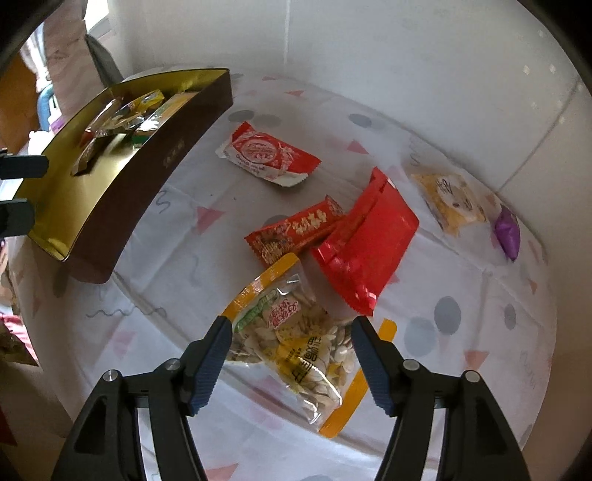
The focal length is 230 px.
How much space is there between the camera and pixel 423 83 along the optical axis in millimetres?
188

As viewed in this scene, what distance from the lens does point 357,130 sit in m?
0.227

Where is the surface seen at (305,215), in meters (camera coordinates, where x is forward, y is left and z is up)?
(0.153, -0.011, 0.027)

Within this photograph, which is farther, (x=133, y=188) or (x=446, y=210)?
(x=446, y=210)

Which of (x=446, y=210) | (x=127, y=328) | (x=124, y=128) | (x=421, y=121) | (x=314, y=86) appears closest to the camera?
(x=127, y=328)

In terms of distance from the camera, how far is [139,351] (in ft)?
0.406

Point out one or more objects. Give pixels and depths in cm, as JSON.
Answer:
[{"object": "red pouch", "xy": [366, 244], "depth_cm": 14.2}, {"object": "bench", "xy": [463, 281], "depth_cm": 15.6}, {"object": "seed packet", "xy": [296, 342], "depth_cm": 10.4}]

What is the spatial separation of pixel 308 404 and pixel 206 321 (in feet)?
0.270

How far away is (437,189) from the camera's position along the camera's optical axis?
16.9 cm

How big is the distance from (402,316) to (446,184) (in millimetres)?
135

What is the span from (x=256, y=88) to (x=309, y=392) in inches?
13.84

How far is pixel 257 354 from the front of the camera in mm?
105

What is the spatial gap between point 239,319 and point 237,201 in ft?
0.334

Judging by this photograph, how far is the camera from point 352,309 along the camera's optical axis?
0.476 ft

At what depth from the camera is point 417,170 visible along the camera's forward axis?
0.208 meters

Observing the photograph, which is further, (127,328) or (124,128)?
(124,128)

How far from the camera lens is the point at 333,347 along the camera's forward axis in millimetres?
104

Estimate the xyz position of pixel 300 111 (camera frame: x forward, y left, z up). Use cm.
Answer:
(23.5, -1.4, 17.5)
